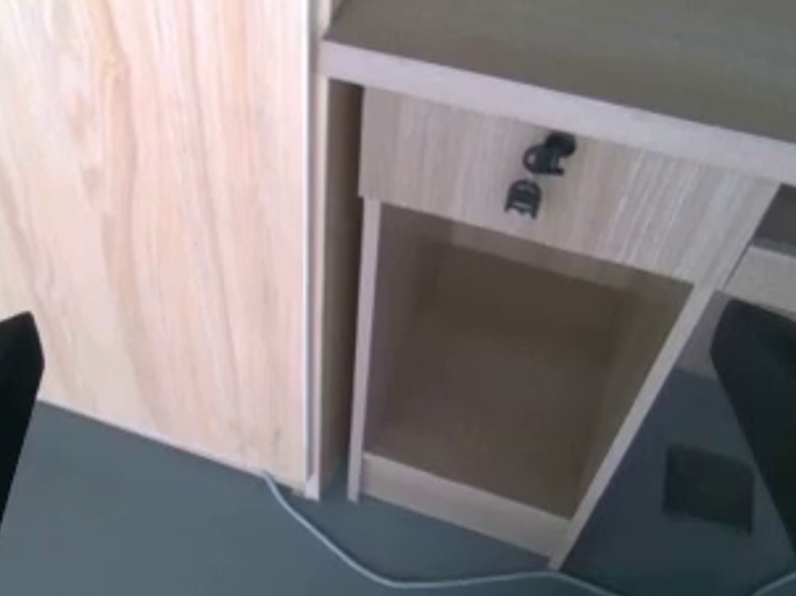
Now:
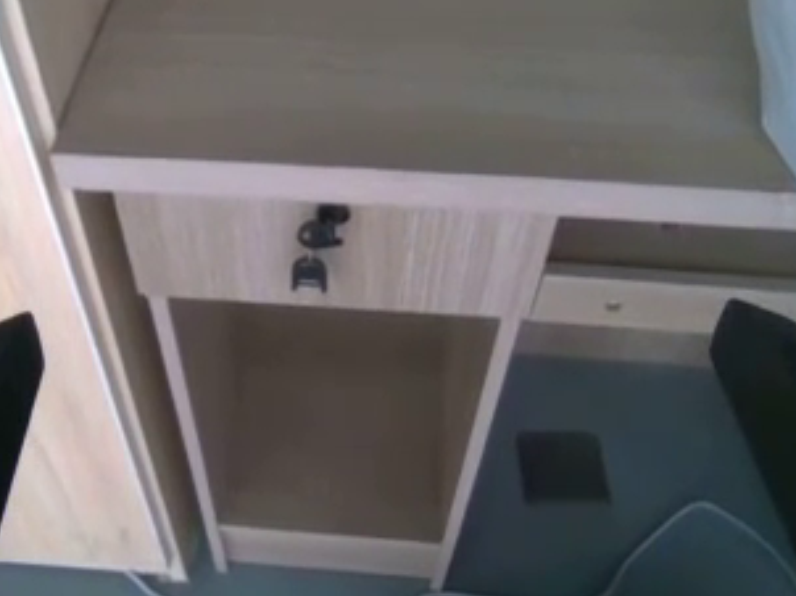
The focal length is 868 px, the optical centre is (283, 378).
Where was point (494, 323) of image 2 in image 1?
[686, 288]
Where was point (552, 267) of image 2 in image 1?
[760, 241]
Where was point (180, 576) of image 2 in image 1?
[313, 494]
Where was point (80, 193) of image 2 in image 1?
[334, 83]
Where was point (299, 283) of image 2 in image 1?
[511, 206]
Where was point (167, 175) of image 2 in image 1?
[420, 77]
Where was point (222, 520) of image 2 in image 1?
[367, 448]
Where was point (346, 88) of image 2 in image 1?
[599, 32]
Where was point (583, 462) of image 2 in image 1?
[732, 489]
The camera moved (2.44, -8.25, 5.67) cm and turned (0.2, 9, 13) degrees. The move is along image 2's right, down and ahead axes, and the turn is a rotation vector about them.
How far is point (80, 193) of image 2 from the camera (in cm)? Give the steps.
Same point in image 1: (334, 83)
Lens distortion: small
Corrected for the turn = (334, 83) rotated by (-0.2, -9, -13) degrees = (130, 95)
Parallax in y = 95 - 193 = -98 px
Pixels from centre = 95 - 378 = -283 px
Depth = (focal length * move down - pixels from centre * move ahead) / parallax = (868 * (-8.25) - (-283) * 5.67) / (-98) = (-7161 - (-1604.61)) / (-98) = -5556.39 / (-98) = 56.7 cm
